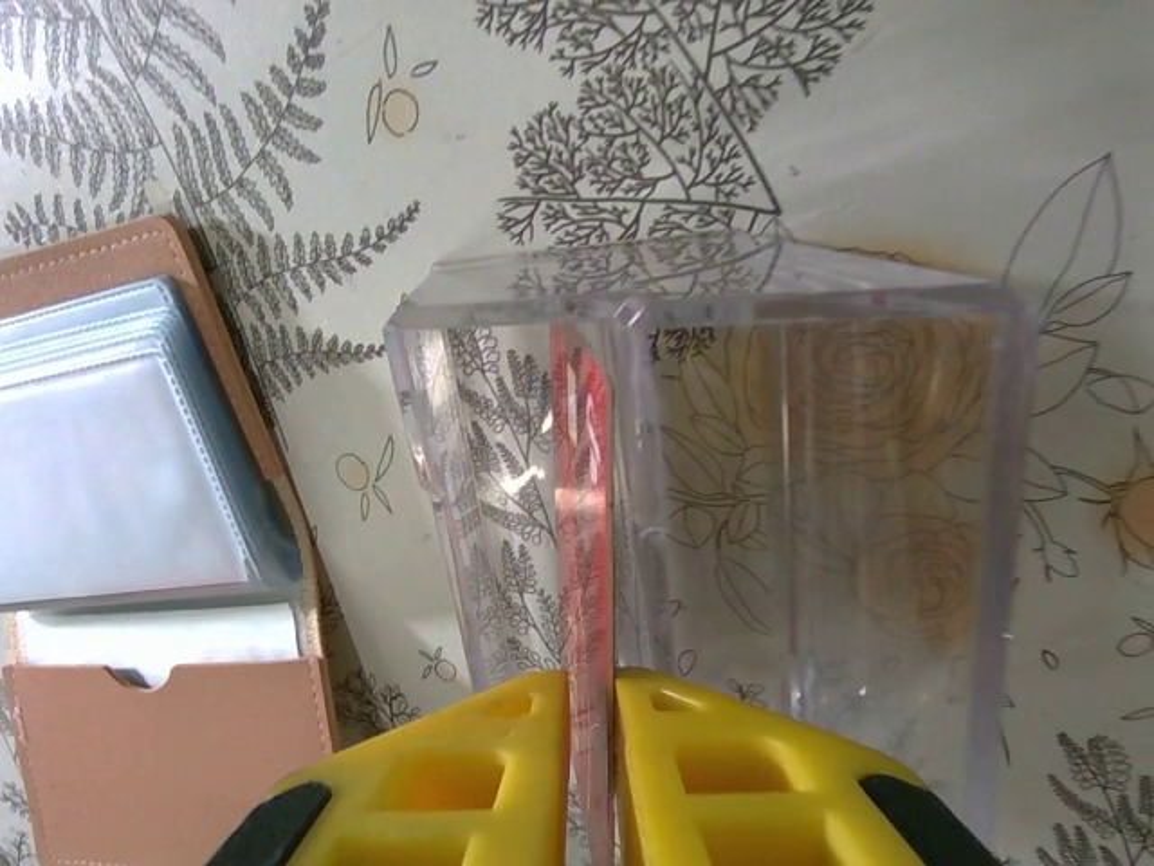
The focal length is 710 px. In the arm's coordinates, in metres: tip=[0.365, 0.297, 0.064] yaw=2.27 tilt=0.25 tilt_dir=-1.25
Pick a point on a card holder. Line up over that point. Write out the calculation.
Card holder: at (141, 776)
Going straight down, the gripper lands at: (644, 533)
Error right in the picture ≈ -0.127 m
Error up in the picture ≈ -0.077 m
Picture right, in the arm's axes = (cos(yaw), sin(yaw)) = (cos(2.27), sin(2.27)) = (-0.644, 0.765)
Picture up, in the arm's axes = (-sin(yaw), cos(yaw)) = (-0.765, -0.644)
Move = error right × picture right + error up × picture up = -0.127 × (-0.644, 0.765) + (-0.077) × (-0.765, -0.644) = (0.141, -0.048) m
Goal = tip + move = (0.365, 0.297) + (0.141, -0.048) = (0.506, 0.249) m
Distance to move = √(0.141² + (-0.048)²) = 0.149 m
Lined up to begin with (within 0.02 m)? 0.149 ≥ 0.02, so no
